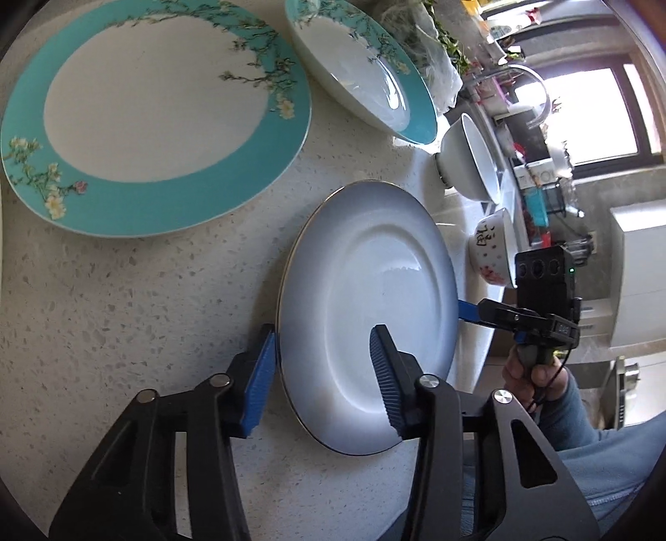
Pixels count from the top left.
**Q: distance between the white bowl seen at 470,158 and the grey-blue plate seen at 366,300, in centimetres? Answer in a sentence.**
The distance of the white bowl seen at 470,158 from the grey-blue plate seen at 366,300 is about 19.8 centimetres.

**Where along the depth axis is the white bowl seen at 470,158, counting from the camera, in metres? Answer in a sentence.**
In camera coordinates, the white bowl seen at 470,158 has a depth of 0.226 metres.

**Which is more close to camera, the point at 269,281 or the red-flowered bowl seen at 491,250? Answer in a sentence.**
Looking at the point at 269,281 and the red-flowered bowl seen at 491,250, what sits nearer the lens is the point at 269,281.

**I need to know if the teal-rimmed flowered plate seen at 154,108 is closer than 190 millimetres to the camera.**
Yep

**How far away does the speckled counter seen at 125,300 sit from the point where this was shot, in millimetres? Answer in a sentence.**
The camera is separated from the speckled counter seen at 125,300 by 79 millimetres.

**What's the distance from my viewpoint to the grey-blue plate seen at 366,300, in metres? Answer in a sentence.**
The grey-blue plate seen at 366,300 has a depth from the camera of 0.158 metres.

